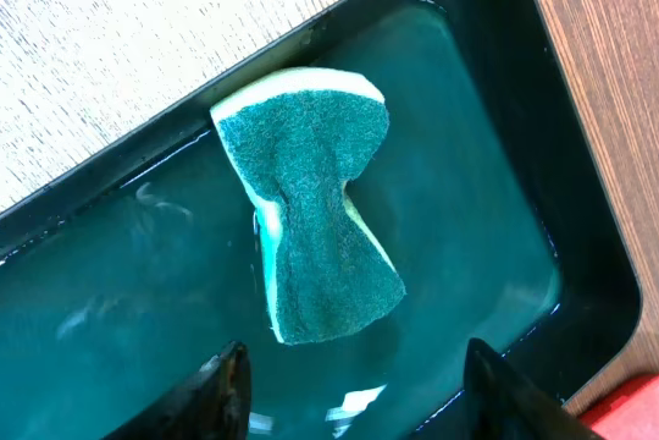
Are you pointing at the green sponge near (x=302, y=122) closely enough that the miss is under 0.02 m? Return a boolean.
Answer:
False
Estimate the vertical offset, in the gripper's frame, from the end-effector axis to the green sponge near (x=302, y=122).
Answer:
Up: 4.7 cm.
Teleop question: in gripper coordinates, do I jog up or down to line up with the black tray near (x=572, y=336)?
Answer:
Down.
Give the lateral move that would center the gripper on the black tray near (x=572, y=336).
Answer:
Right: 10.8 cm.
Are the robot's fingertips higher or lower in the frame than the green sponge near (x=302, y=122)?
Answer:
Lower.
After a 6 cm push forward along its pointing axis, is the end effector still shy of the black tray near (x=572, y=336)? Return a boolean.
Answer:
True
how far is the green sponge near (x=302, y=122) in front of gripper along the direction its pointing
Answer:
Roughly 4.7 cm.
